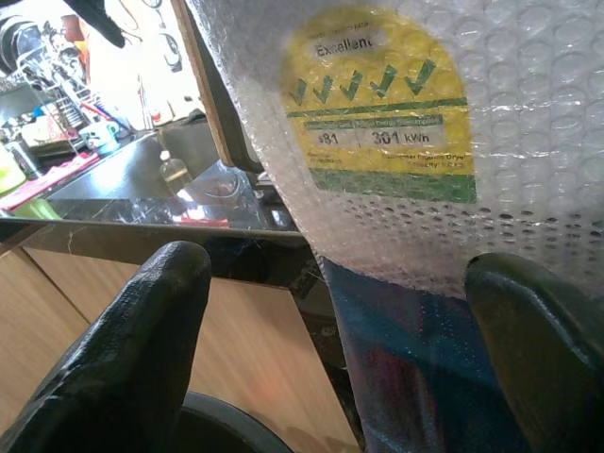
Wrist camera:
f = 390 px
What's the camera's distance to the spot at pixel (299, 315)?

0.498 m

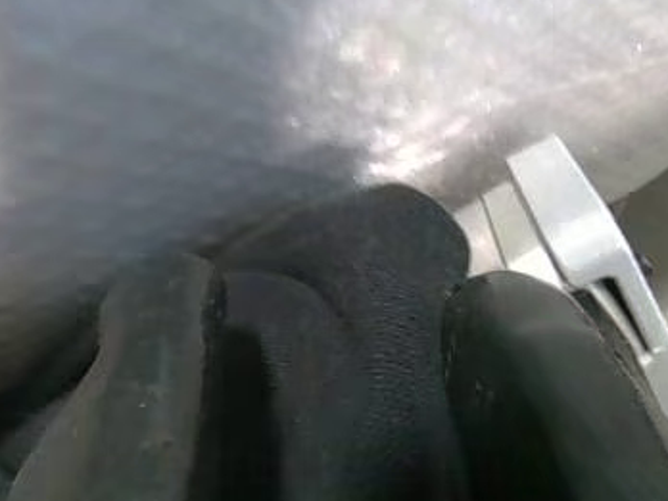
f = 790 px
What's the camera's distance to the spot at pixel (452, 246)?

0.157 m

